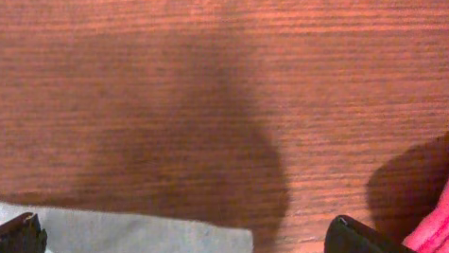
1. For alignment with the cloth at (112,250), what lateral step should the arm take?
left 2.4 centimetres
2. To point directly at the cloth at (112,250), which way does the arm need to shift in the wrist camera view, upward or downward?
down
